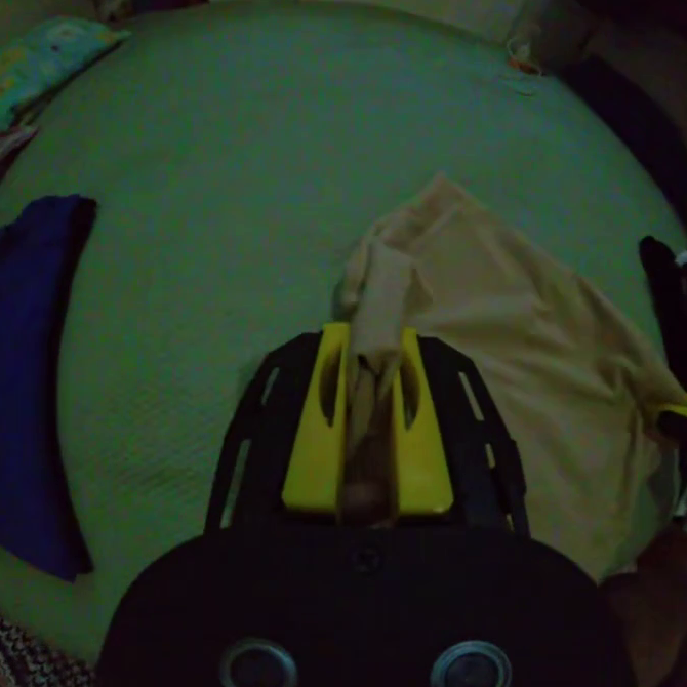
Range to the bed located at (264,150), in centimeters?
39.2

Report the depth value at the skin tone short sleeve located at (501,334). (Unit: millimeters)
334

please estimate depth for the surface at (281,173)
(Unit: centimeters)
37.9

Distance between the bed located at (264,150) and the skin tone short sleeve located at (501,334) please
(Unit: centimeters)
44.8

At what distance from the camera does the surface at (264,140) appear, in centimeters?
39.9

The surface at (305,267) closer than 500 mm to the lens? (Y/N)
Y

